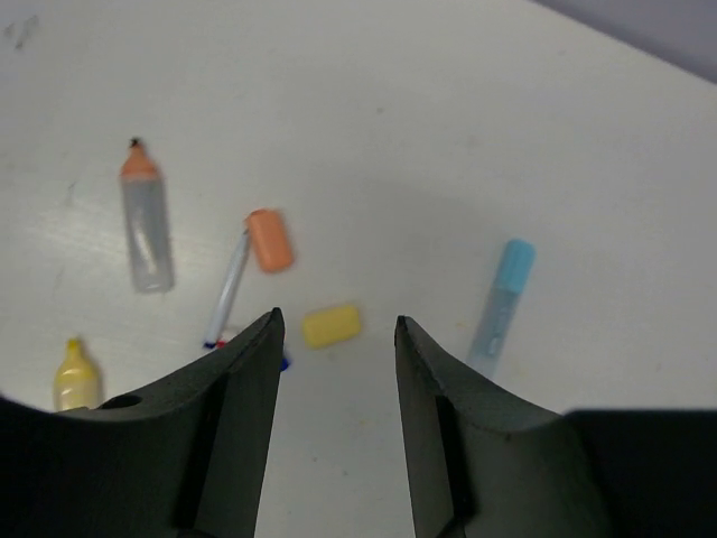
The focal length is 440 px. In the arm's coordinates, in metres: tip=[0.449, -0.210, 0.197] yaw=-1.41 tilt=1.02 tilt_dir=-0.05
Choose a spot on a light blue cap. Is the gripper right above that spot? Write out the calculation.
Light blue cap: at (519, 252)
Spot straight below the gripper: (270, 318)
Offset right in the picture ≈ 0.195 m
Offset up in the picture ≈ 0.057 m
Picture right, in the arm's axes = (cos(yaw), sin(yaw)) = (cos(-1.41), sin(-1.41)) = (0.160, -0.987)
Picture up, in the arm's axes = (-sin(yaw), cos(yaw)) = (0.987, 0.160)
Move = offset right × picture right + offset up × picture up = 0.195 × (0.160, -0.987) + 0.057 × (0.987, 0.160) = (0.087, -0.183) m
Target = tip + move = (0.449, -0.210) + (0.087, -0.183) = (0.536, -0.393) m
Length of the move = √(0.087² + (-0.183)²) = 0.203 m
Lined up (within 0.02 m)? 0.203 ≥ 0.02, so no
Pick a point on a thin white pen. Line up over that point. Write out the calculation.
Thin white pen: at (225, 302)
Spot straight below the gripper: (270, 318)
Offset right in the picture ≈ -0.033 m
Offset up in the picture ≈ 0.011 m
Picture right, in the arm's axes = (cos(yaw), sin(yaw)) = (cos(-1.41), sin(-1.41)) = (0.160, -0.987)
Picture up, in the arm's axes = (-sin(yaw), cos(yaw)) = (0.987, 0.160)
Move = offset right × picture right + offset up × picture up = -0.033 × (0.160, -0.987) + 0.011 × (0.987, 0.160) = (0.006, 0.034) m
Target = tip + move = (0.449, -0.210) + (0.006, 0.034) = (0.455, -0.176) m
Length of the move = √(0.006² + 0.034²) = 0.035 m
Already lined up (within 0.02 m)? 0.035 ≥ 0.02, so no
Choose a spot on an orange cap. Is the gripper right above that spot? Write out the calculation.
Orange cap: at (138, 168)
Spot straight below the gripper: (270, 318)
Offset right in the picture ≈ -0.093 m
Offset up in the picture ≈ 0.097 m
Picture right, in the arm's axes = (cos(yaw), sin(yaw)) = (cos(-1.41), sin(-1.41)) = (0.160, -0.987)
Picture up, in the arm's axes = (-sin(yaw), cos(yaw)) = (0.987, 0.160)
Move = offset right × picture right + offset up × picture up = -0.093 × (0.160, -0.987) + 0.097 × (0.987, 0.160) = (0.081, 0.107) m
Target = tip + move = (0.449, -0.210) + (0.081, 0.107) = (0.530, -0.103) m
Length of the move = √(0.081² + 0.107²) = 0.134 m
Lined up (within 0.02 m)? 0.134 ≥ 0.02, so no
